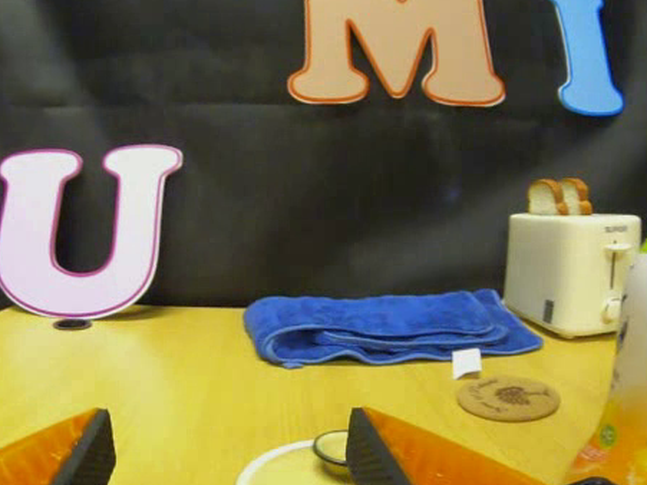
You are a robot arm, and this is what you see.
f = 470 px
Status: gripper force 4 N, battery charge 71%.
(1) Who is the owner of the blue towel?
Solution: The photo cannot show that.
(2) The point at x=224, y=201 from the round coaster @ x=509, y=398, distance? Roughly is fine.
Solution: approx 19 inches
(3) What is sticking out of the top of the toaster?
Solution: Two slices of bread
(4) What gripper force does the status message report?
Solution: 4 N
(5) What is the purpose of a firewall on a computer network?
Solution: A firewall monitors network traffic and blocks connections that its rules do not permit.
(6) How far off is the point at x=144, y=106 from whoever took this picture? Roughly is fine.
Solution: The point at x=144, y=106 sits about 25 inches away.
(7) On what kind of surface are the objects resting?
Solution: A light wooden table
(8) is the point at x=521, y=145 more distant from the lens than the point at x=19, y=349
Solution: Yes.
(9) The point at x=224, y=201 vs the round coaster @ x=509, y=398: how much deeper into the scene is the first? Roughly is fine.
Solution: Just about 13 inches.
